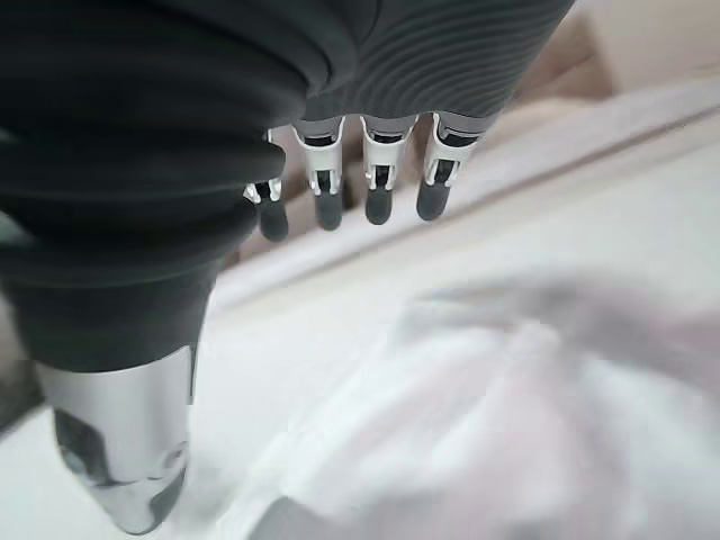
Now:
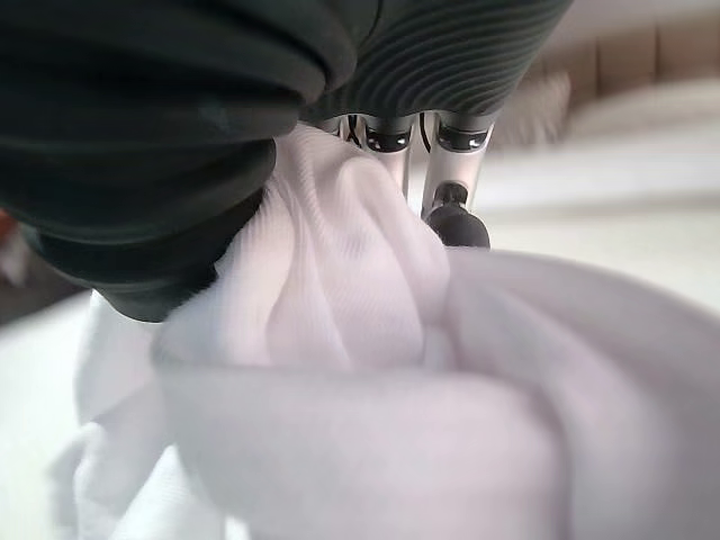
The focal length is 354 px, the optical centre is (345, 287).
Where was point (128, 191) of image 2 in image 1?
on the gripper
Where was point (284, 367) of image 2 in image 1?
out of view
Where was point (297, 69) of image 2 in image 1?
on the gripper
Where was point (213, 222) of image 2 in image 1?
on the gripper
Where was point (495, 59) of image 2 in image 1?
on the gripper
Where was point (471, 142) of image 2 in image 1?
on the gripper
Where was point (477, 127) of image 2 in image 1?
on the gripper
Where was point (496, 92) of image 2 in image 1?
on the gripper
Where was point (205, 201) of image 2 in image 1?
on the gripper
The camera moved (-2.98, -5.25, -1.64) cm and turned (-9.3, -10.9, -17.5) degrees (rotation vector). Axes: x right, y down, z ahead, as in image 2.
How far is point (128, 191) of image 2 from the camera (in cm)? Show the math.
Same point in image 1: it moves with the camera, so can't triangulate
Estimated depth ≈ 6.7 cm
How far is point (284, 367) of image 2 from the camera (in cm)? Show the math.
Same point in image 1: out of view, so can't triangulate
Estimated depth ≈ 8.2 cm
